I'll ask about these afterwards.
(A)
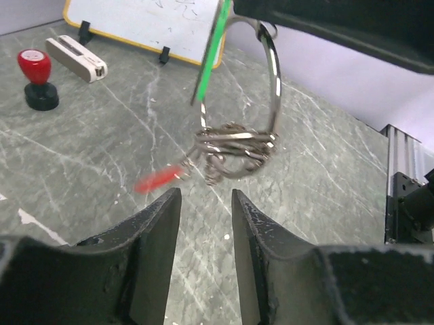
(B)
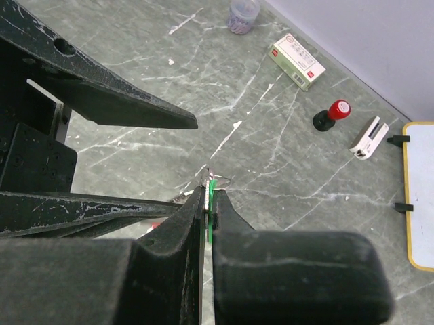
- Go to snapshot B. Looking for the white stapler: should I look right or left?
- right
